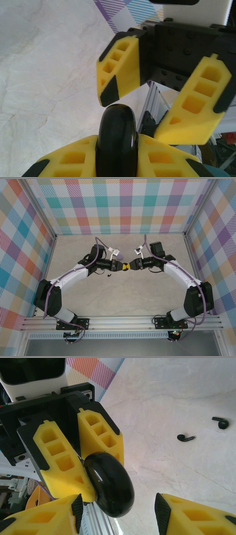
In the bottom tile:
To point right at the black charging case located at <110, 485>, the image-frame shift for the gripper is up.
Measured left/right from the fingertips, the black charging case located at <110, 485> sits 0.5 cm to the left.
